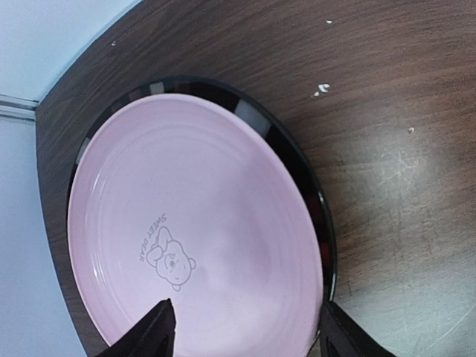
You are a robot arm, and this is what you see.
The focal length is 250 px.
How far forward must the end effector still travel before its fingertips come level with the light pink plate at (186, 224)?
The along-axis distance from the fingertips to the light pink plate at (186, 224) works out to 0.067 m.
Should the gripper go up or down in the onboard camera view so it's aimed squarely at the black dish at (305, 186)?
To be aimed dead at the black dish at (305, 186), I should move in my camera view up.
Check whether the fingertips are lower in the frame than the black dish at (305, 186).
Yes.
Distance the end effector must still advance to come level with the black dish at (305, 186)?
For the fingertips to be even with the black dish at (305, 186), the arm must advance 0.039 m.
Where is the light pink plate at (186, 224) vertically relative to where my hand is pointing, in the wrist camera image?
The gripper's vertical error to the light pink plate at (186, 224), expressed in its own frame, is 0.002 m up.
